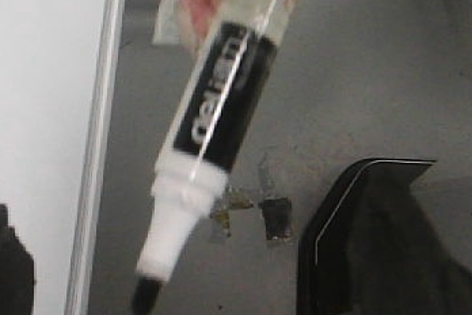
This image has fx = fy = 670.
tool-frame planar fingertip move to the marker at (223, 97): Right by 8 mm, up by 24 mm
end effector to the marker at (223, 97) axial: 35 mm
